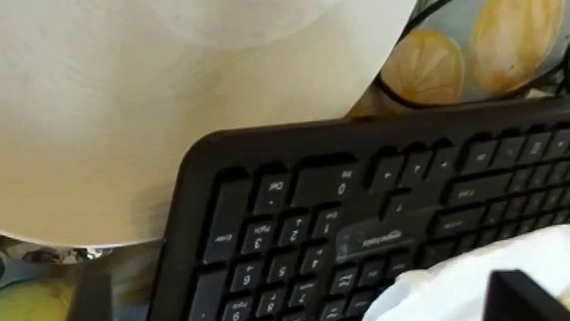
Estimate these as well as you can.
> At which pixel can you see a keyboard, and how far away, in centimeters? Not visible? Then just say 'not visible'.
column 294, row 251, 29.4 cm
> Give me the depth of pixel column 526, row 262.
40.7 cm
